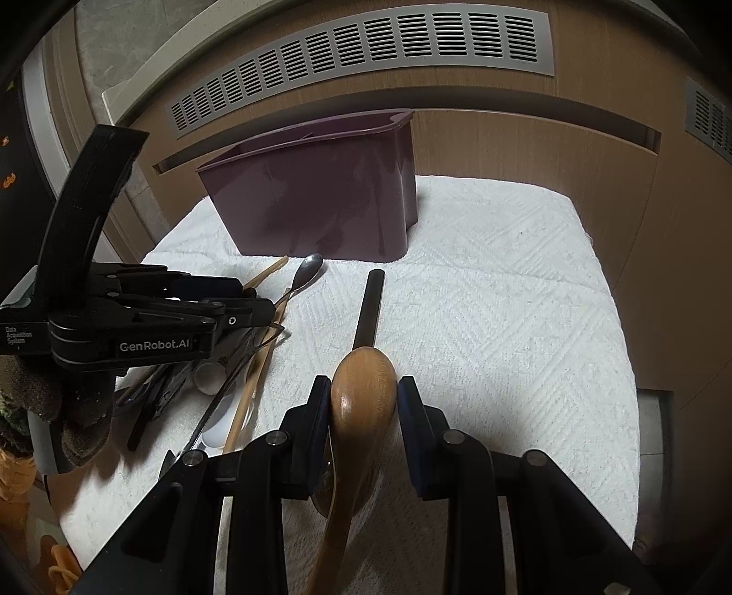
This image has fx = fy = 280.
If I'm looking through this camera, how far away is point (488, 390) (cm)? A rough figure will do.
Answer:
~14 cm.
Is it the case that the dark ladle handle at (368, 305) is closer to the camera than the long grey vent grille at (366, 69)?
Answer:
Yes.
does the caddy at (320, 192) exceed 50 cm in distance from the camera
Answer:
No.
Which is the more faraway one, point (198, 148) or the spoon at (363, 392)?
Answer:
Point (198, 148).
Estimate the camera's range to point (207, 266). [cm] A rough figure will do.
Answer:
~28 cm.
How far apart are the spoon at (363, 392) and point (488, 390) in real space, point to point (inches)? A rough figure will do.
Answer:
~3 in.
